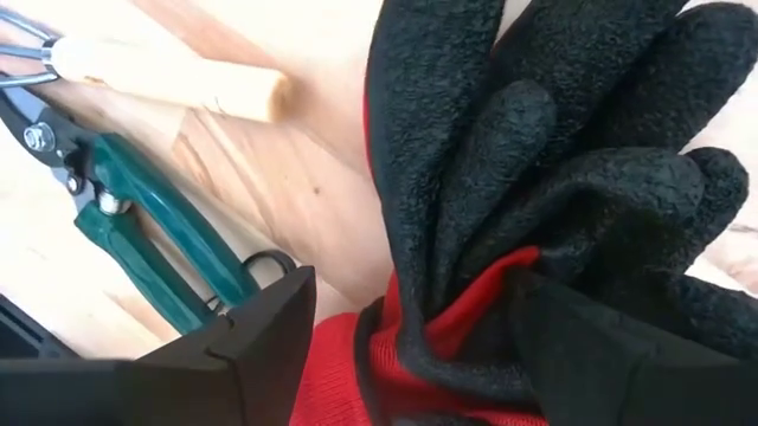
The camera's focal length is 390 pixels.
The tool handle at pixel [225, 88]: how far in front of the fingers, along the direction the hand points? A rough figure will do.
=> 3 centimetres
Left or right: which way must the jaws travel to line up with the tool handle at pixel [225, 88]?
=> Left
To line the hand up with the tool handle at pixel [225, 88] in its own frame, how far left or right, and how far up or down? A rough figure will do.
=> Left: 6 centimetres and up: 5 centimetres
